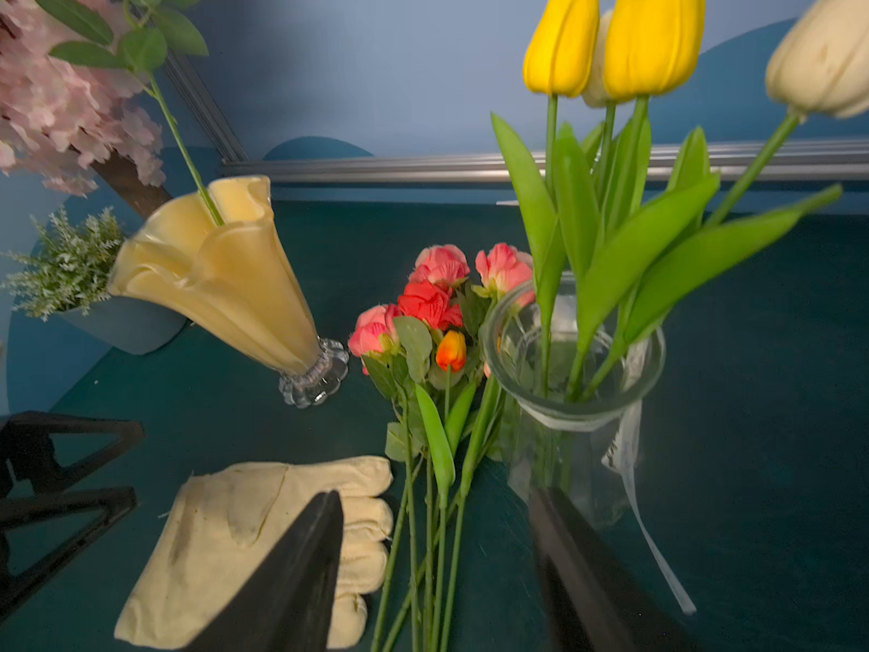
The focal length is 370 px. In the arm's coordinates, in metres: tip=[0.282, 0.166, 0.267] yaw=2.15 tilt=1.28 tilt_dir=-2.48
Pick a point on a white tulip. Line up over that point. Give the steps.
White tulip: at (843, 57)
Where the gripper would land: (519, 648)
Gap right in the image ≈ 0.147 m
Gap up in the image ≈ 0.104 m
Image right, in the arm's axes = (cos(yaw), sin(yaw)) = (cos(2.15), sin(2.15)) = (-0.547, 0.837)
Image up, in the arm's axes = (-sin(yaw), cos(yaw)) = (-0.837, -0.547)
Move = gap right × image right + gap up × image up = 0.147 × (-0.547, 0.837) + 0.104 × (-0.837, -0.547) = (-0.167, 0.066) m
Goal = tip + move = (0.282, 0.166) + (-0.167, 0.066) = (0.115, 0.232) m
Distance to move = √((-0.167)² + 0.066²) = 0.180 m
Lined up before the move (within 0.02 m)? 0.180 ≥ 0.02, so no
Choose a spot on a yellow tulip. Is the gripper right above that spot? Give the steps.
Yellow tulip: at (556, 64)
Where the gripper would land: (519, 648)
Gap right in the image ≈ 0.072 m
Gap up in the image ≈ 0.169 m
Image right, in the arm's axes = (cos(yaw), sin(yaw)) = (cos(2.15), sin(2.15)) = (-0.547, 0.837)
Image up, in the arm's axes = (-sin(yaw), cos(yaw)) = (-0.837, -0.547)
Move = gap right × image right + gap up × image up = 0.072 × (-0.547, 0.837) + 0.169 × (-0.837, -0.547) = (-0.181, -0.032) m
Goal = tip + move = (0.282, 0.166) + (-0.181, -0.032) = (0.101, 0.134) m
Distance to move = √((-0.181)² + (-0.032)²) = 0.184 m
Lined up (within 0.02 m)? 0.184 ≥ 0.02, so no
